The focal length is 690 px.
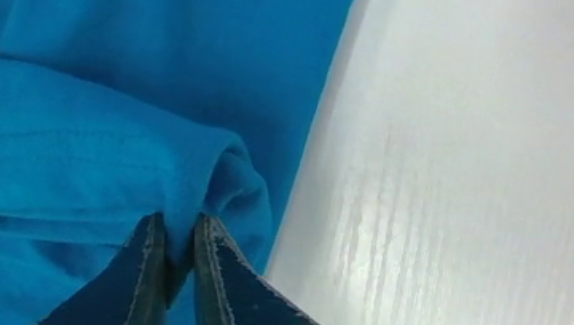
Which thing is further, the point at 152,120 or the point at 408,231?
the point at 408,231

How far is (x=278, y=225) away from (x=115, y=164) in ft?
0.180

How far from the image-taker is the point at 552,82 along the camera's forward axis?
0.636 ft

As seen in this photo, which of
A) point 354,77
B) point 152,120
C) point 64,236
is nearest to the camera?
point 152,120

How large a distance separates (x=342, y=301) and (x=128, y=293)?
4.43 inches

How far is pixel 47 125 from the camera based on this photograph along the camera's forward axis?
0.534 feet

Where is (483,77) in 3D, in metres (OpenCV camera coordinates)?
(0.052, -0.023, 0.194)

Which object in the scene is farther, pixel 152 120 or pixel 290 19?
pixel 290 19

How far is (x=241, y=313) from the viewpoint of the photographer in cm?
9.0

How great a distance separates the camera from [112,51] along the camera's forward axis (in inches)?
7.22

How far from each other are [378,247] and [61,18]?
4.26 inches

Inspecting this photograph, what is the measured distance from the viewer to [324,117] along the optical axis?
0.195 meters

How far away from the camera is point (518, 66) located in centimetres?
19.3

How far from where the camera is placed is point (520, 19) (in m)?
0.192

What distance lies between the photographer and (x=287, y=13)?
0.187 meters

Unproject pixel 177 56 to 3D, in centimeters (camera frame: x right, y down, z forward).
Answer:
(-3.0, -2.9, 18.5)

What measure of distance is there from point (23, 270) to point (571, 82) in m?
0.157

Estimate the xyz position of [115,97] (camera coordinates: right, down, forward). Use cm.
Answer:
(-4.2, -1.6, 16.2)

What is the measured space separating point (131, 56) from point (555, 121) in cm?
11.5

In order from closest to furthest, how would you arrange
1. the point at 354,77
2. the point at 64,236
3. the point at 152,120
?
the point at 152,120 → the point at 64,236 → the point at 354,77

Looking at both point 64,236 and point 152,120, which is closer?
point 152,120

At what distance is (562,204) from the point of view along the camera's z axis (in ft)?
0.646

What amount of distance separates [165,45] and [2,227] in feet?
0.215
